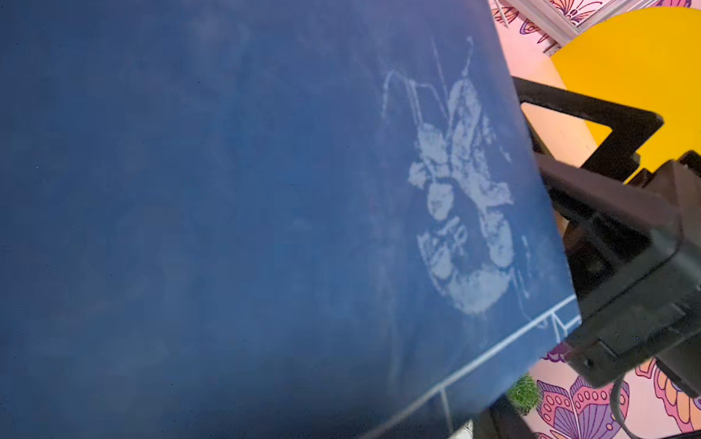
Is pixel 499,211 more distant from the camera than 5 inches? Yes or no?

no

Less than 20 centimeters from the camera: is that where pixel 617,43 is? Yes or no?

no

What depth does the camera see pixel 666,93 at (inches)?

12.3 inches

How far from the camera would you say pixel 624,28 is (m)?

0.331 meters

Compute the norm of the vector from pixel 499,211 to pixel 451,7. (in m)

0.057 meters

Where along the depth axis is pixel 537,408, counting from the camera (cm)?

77.7 centimeters

